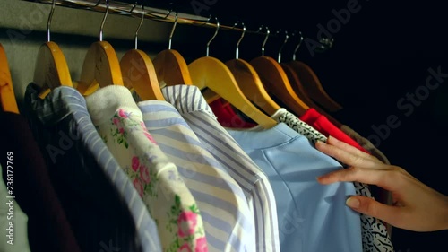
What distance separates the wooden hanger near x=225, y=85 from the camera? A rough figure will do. about 107 cm
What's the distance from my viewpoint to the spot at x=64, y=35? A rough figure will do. about 114 cm
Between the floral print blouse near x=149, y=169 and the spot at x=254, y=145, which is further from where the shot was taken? the spot at x=254, y=145
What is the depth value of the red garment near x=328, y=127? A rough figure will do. about 106 cm
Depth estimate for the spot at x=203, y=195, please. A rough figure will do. about 82 cm
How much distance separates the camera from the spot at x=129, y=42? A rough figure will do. about 126 cm
